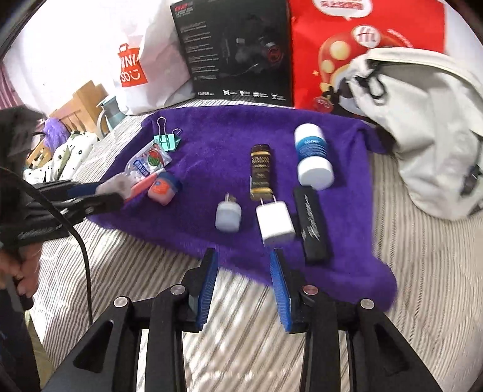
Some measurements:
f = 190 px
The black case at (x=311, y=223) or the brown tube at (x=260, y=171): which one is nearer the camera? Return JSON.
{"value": "black case"}
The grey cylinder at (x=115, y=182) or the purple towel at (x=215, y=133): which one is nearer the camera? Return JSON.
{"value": "grey cylinder"}
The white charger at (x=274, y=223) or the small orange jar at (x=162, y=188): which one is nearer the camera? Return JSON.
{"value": "white charger"}
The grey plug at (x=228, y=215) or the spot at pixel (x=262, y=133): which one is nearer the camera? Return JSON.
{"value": "grey plug at (x=228, y=215)"}
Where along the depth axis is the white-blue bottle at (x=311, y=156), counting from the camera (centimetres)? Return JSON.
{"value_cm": 17.9}
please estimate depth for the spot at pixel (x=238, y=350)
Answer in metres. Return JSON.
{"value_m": 0.121}
